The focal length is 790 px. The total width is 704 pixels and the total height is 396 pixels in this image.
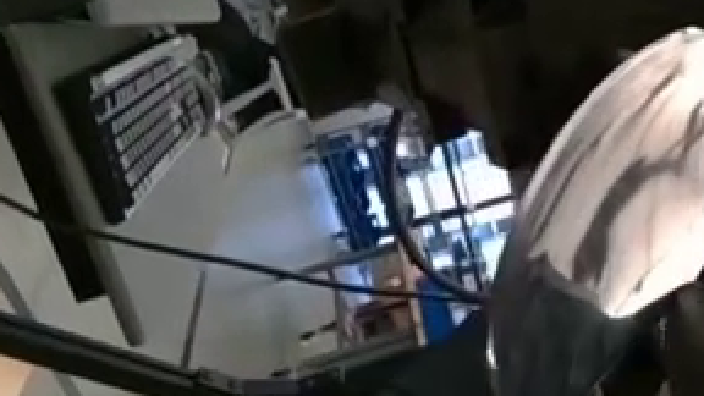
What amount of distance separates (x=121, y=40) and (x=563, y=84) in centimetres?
89.8

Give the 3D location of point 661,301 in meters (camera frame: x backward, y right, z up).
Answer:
(-0.092, 0.038, -0.013)

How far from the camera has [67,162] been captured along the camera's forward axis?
847 millimetres

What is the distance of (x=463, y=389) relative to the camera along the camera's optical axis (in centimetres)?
7.4

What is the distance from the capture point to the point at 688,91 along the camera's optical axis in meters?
0.087

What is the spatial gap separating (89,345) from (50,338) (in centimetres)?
2.6

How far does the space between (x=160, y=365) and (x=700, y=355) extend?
1.900 ft

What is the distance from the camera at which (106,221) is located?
2.876 ft

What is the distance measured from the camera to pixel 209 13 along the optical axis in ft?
4.278

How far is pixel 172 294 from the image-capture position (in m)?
0.999

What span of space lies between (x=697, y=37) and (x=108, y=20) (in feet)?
2.838

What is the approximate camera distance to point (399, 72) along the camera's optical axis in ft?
0.764

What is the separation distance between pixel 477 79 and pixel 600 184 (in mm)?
99

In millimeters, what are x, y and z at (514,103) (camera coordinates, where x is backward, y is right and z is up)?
(-180, 38, 22)

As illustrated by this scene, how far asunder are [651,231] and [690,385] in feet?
0.060

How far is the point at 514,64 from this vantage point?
0.583 ft

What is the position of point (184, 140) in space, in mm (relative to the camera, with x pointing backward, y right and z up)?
(-1149, -219, 79)

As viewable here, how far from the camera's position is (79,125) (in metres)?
0.854
